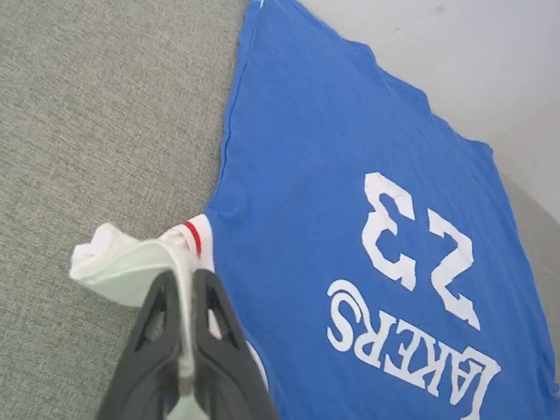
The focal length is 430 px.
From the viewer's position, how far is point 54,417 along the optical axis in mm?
155

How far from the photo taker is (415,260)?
0.322 m

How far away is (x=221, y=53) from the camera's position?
28.7 cm

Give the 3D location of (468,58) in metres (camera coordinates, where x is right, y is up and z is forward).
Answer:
(0.241, 0.197, 0.610)

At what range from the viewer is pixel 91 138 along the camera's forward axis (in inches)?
7.76

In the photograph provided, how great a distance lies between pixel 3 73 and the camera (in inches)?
7.12

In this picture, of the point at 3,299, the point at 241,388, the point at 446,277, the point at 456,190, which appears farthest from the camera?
the point at 456,190

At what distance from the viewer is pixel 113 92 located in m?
0.216

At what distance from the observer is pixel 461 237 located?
0.377 metres

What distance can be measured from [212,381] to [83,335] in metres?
0.122

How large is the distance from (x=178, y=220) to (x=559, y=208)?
31.36 inches

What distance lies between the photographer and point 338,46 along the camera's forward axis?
1.262 feet

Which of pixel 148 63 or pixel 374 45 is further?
pixel 374 45

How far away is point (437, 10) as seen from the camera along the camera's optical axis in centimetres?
56.4

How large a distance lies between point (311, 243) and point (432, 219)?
14.0 cm

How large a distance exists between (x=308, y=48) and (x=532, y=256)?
1.018ft

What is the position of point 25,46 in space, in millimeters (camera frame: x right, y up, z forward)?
(-122, 80, 193)

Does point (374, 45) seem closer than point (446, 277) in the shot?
No

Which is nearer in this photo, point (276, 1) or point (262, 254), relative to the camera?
point (262, 254)

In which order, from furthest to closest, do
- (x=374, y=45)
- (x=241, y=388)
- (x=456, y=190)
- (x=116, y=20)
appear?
(x=374, y=45) → (x=456, y=190) → (x=116, y=20) → (x=241, y=388)

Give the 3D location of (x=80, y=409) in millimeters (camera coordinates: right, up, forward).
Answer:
(-80, -81, 161)

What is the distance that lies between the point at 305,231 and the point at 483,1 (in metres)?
0.446
